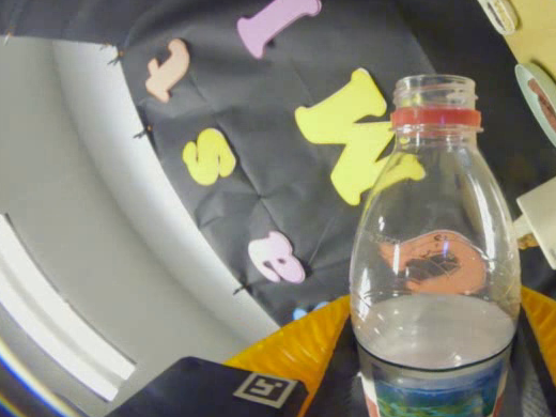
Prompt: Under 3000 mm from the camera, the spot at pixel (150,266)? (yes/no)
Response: yes

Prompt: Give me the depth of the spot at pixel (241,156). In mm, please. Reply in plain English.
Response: In camera coordinates, the spot at pixel (241,156) has a depth of 1216 mm.

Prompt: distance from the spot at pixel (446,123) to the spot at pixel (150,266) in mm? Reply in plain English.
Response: Going straight from the spot at pixel (446,123) to the spot at pixel (150,266) covers 2070 mm.

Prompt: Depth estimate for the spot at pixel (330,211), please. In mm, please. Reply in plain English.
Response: Seen from the camera, the spot at pixel (330,211) lies at a depth of 1111 mm.

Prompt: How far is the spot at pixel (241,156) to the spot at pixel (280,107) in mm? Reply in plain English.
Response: From the spot at pixel (241,156) to the spot at pixel (280,107) it is 268 mm.

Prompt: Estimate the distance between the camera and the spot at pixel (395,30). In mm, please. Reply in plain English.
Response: The distance between the lens and the spot at pixel (395,30) is 725 mm.

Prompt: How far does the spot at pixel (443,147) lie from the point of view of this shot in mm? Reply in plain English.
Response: The distance from the camera to the spot at pixel (443,147) comes out to 93 mm.

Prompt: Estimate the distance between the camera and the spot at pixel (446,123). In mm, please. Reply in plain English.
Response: The camera depth at the spot at pixel (446,123) is 92 mm.

